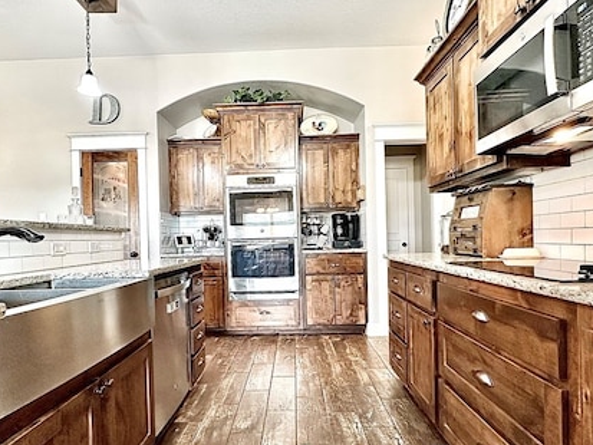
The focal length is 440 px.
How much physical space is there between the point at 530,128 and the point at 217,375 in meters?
2.62

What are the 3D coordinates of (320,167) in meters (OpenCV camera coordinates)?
(0.27, -0.62, 5.01)

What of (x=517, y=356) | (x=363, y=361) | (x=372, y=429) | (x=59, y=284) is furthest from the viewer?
(x=363, y=361)

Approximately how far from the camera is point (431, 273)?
212 cm

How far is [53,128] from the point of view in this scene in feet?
15.5

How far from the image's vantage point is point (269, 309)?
461 centimetres

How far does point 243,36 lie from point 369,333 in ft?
10.7

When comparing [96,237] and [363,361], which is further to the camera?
[363,361]

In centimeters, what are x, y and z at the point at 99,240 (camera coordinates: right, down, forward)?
(-131, 12, 285)

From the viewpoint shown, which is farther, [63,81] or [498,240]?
[63,81]

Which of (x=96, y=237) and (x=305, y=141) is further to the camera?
(x=305, y=141)

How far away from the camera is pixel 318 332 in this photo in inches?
183

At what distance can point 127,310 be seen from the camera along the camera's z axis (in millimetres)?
1670

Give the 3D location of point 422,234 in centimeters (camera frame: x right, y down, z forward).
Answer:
(179, 19, 627)

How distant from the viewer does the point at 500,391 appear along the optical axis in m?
1.41

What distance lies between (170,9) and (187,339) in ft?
9.28

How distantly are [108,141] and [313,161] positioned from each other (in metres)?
2.26

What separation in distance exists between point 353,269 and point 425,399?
2.47m

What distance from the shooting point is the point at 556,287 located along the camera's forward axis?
1.11m

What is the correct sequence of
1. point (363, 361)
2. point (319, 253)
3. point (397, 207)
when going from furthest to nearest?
point (397, 207)
point (319, 253)
point (363, 361)

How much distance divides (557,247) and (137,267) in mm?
2103

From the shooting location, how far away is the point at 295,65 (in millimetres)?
4693

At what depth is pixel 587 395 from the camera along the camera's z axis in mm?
1015
